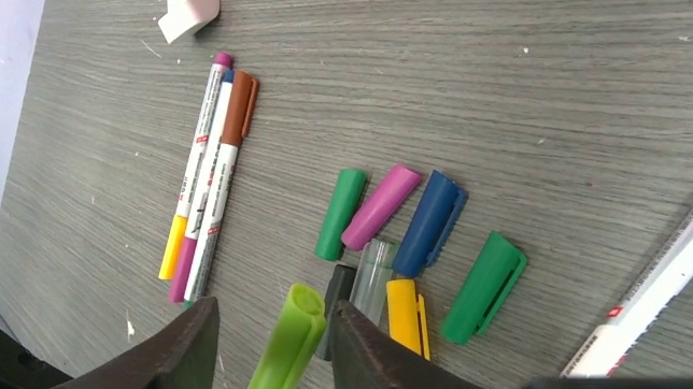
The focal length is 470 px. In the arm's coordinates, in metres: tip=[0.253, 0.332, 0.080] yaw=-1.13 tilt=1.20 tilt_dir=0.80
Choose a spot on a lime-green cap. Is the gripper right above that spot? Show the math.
Lime-green cap: at (297, 332)
Spot straight below the gripper: (377, 317)
Error right in the picture: about 0.018 m, ignoring height (the point only appears left of the landing spot because of the viewpoint)
Error up in the picture: about -0.009 m
Picture right, in the arm's axes = (cos(yaw), sin(yaw)) = (cos(-1.13), sin(-1.13)) = (0.427, -0.904)
Picture up, in the arm's axes = (-sin(yaw), cos(yaw)) = (0.904, 0.427)
Move = error right * picture right + error up * picture up = 0.018 * (0.427, -0.904) + (-0.009) * (0.904, 0.427) = (0.000, -0.020) m
Target = tip + move = (0.253, 0.332) + (0.000, -0.020) = (0.253, 0.312) m
Length of the move = sqrt(0.000^2 + (-0.020)^2) = 0.02000 m
Lined up (within 0.02 m)? 0.02000 >= 0.02, so no
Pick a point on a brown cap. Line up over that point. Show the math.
Brown cap: at (240, 112)
Spot straight below the gripper: (377, 317)
Error right in the picture: about -0.072 m
Error up in the picture: about 0.114 m
Picture right, in the arm's axes = (cos(yaw), sin(yaw)) = (cos(-1.13), sin(-1.13)) = (0.427, -0.904)
Picture up, in the arm's axes = (-sin(yaw), cos(yaw)) = (0.904, 0.427)
Move = error right * picture right + error up * picture up = -0.072 * (0.427, -0.904) + 0.114 * (0.904, 0.427) = (0.072, 0.114) m
Target = tip + move = (0.253, 0.332) + (0.072, 0.114) = (0.325, 0.446) m
Length of the move = sqrt(0.072^2 + 0.114^2) = 0.135 m
Lined up to begin with (within 0.02 m)? 0.135 >= 0.02, so no
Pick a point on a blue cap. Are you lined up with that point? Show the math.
Blue cap: at (439, 209)
Spot straight below the gripper: (377, 317)
Error right in the picture: about 0.035 m
Error up in the picture: about 0.039 m
Picture right, in the arm's axes = (cos(yaw), sin(yaw)) = (cos(-1.13), sin(-1.13)) = (0.427, -0.904)
Picture up, in the arm's axes = (-sin(yaw), cos(yaw)) = (0.904, 0.427)
Move = error right * picture right + error up * picture up = 0.035 * (0.427, -0.904) + 0.039 * (0.904, 0.427) = (0.050, -0.015) m
Target = tip + move = (0.253, 0.332) + (0.050, -0.015) = (0.303, 0.317) m
Length of the move = sqrt(0.050^2 + (-0.015)^2) = 0.052 m
Lined up (within 0.02 m)? 0.052 >= 0.02, so no
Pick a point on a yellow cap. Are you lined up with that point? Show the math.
Yellow cap: at (180, 222)
Spot straight below the gripper: (377, 317)
Error right in the picture: about -0.124 m
Error up in the picture: about 0.060 m
Picture right, in the arm's axes = (cos(yaw), sin(yaw)) = (cos(-1.13), sin(-1.13)) = (0.427, -0.904)
Picture up, in the arm's axes = (-sin(yaw), cos(yaw)) = (0.904, 0.427)
Move = error right * picture right + error up * picture up = -0.124 * (0.427, -0.904) + 0.060 * (0.904, 0.427) = (0.001, 0.138) m
Target = tip + move = (0.253, 0.332) + (0.001, 0.138) = (0.254, 0.470) m
Length of the move = sqrt(0.001^2 + 0.138^2) = 0.138 m
Lined up (within 0.02 m)? 0.138 >= 0.02, so no
